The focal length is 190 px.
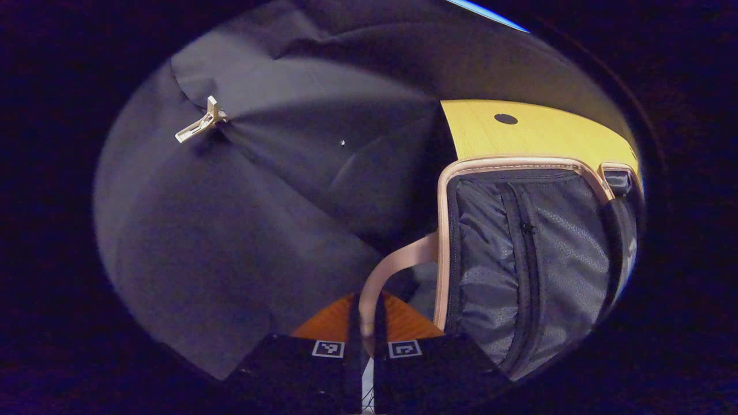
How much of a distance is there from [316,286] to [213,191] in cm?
34.1

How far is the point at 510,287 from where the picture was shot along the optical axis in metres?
0.106

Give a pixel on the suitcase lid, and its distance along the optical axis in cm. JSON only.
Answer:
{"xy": [519, 259], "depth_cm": 11.6}

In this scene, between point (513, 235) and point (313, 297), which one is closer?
point (513, 235)

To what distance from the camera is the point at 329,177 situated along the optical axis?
17.71 inches

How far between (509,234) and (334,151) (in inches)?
16.63

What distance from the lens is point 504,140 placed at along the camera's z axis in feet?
0.888

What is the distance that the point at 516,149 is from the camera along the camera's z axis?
24.9 cm

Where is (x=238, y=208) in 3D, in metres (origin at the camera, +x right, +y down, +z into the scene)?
(-0.251, -0.006, 0.284)

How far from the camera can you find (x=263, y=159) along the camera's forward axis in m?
0.314

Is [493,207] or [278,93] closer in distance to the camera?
[493,207]

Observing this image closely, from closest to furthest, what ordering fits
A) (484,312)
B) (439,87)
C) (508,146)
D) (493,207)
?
(484,312), (493,207), (508,146), (439,87)

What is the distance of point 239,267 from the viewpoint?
28.2 cm

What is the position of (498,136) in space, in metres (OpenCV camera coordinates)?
(0.251, -0.170, 0.282)

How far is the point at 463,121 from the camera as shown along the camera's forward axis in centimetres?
34.0

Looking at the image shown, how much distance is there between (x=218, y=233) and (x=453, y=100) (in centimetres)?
68.6

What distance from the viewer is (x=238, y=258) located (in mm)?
284

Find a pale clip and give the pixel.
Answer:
(199, 123)

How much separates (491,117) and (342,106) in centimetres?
35.5
